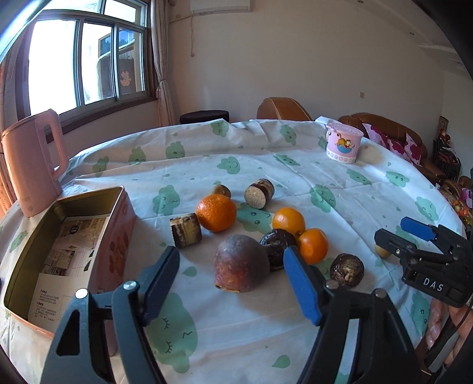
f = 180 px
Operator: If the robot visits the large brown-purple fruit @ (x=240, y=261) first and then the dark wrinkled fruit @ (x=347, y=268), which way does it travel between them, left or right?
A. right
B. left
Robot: A
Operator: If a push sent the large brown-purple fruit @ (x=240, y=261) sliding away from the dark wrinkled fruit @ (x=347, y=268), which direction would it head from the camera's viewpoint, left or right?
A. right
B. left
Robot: B
